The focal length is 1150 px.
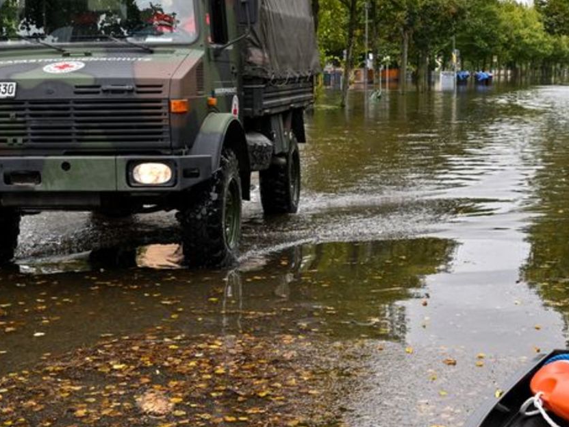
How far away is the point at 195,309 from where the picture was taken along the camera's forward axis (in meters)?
8.24

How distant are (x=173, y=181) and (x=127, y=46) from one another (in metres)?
1.36

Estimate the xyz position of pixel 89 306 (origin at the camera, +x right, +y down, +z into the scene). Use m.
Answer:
(-1.42, 0.68, 8.41)

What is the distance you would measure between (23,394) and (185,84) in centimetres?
355

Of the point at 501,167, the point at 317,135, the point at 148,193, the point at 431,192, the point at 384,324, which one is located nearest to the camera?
the point at 384,324

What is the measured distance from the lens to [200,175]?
29.6 ft

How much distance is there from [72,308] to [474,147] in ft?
55.9

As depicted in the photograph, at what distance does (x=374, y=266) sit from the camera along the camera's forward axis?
9.91 meters

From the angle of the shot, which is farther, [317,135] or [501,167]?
[317,135]

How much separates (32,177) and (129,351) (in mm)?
2557

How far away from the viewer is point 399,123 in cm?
3505

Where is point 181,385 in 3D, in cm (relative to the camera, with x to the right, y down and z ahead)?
(-56, 94, 627)

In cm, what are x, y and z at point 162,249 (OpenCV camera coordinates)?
(-118, 35, 1118)

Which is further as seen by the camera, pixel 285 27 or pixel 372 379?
pixel 285 27

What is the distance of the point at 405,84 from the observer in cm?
7191

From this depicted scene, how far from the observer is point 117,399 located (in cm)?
604

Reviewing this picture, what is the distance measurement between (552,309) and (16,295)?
13.3 feet

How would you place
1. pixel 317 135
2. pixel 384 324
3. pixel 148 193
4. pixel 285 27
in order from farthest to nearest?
pixel 317 135 > pixel 285 27 > pixel 148 193 > pixel 384 324

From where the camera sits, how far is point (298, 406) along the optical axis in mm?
5832

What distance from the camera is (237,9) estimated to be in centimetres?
1021

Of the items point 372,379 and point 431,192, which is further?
point 431,192

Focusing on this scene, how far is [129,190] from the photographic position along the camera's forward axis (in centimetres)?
896

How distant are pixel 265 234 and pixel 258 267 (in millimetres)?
2112
